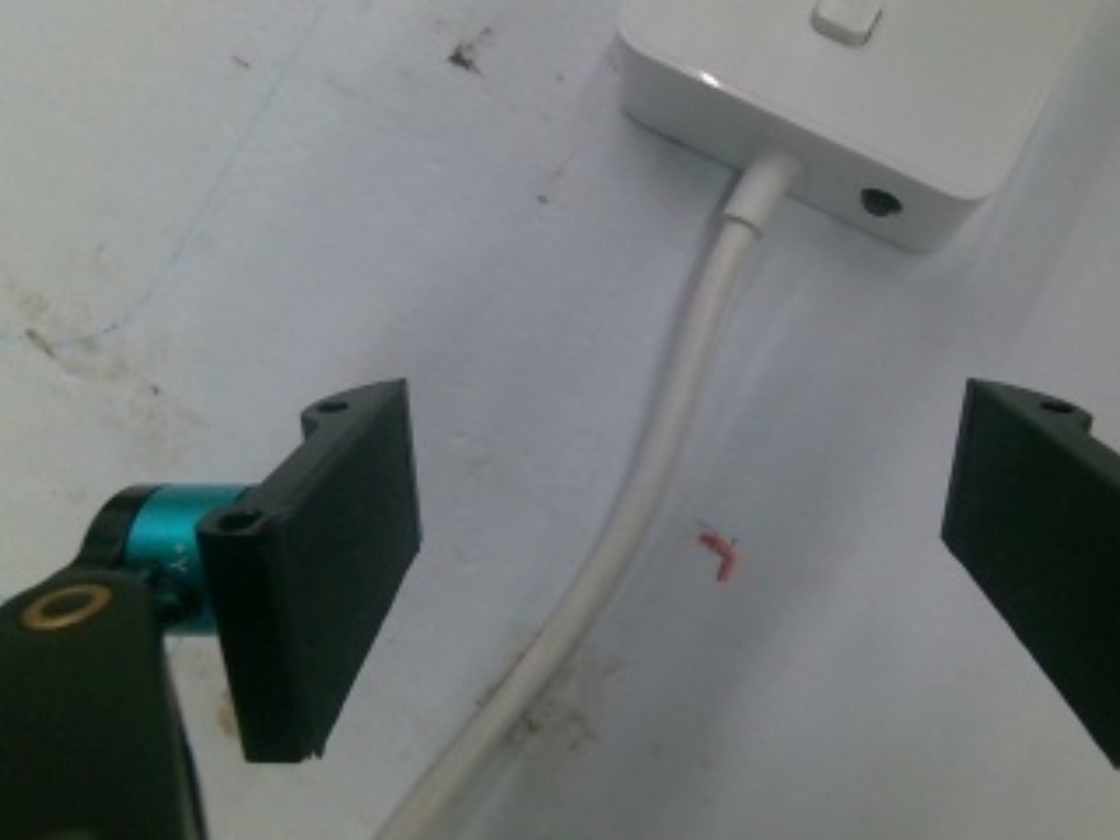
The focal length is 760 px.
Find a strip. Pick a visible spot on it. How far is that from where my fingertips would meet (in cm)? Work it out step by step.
Where the fingertips would meet: pixel (681, 470), depth ≈ 11.4 cm
Strip: pixel (855, 96), depth ≈ 15.1 cm
Ahead = object depth - fingertip depth = 15.1 - 11.4 = 3.7 cm
Right of the fingertips ≈ 3.8 cm
Down from the fingertips ≈ -7.2 cm
Total distance = √(ahead² + right² + down²) = √(3.7² + 3.8² + (-7.2)²) = 8.9 cm
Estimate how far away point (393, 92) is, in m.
0.190
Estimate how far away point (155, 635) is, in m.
0.062
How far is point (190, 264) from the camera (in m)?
0.188
